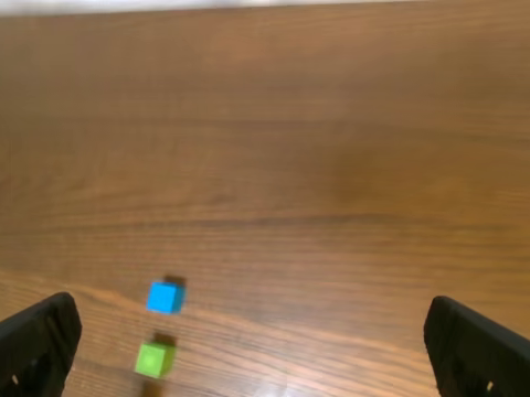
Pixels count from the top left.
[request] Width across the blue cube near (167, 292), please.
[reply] 1.3 in.
